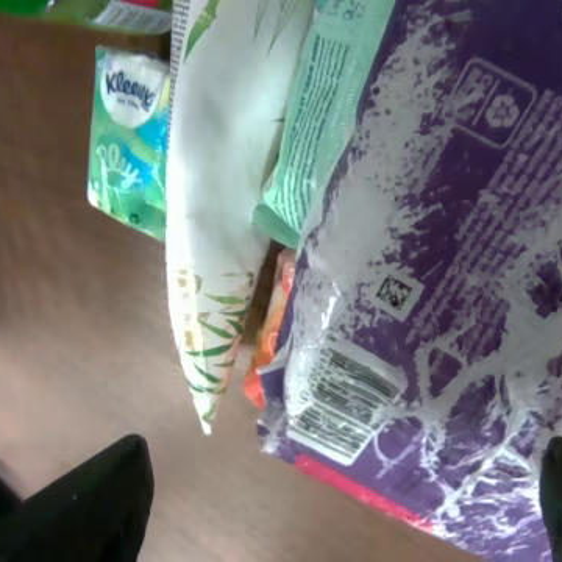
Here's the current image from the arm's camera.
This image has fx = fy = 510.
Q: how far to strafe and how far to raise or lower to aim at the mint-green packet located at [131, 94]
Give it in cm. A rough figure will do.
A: 9 cm to the left, 5 cm up
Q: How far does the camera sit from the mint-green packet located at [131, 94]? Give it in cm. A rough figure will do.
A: 21 cm
